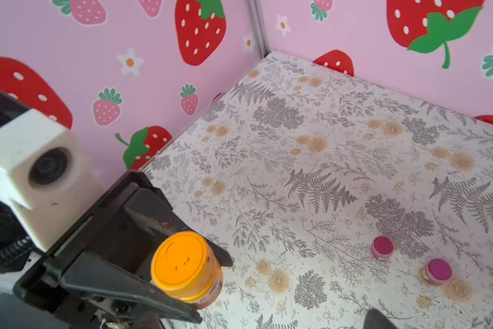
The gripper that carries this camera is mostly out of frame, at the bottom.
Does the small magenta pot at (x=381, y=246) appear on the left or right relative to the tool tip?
The small magenta pot at (x=381, y=246)? right.

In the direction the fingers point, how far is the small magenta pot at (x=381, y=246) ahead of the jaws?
I'd say 27.3 cm.

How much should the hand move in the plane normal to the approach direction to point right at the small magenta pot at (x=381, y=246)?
Move 20.8 cm right and 18.3 cm down.

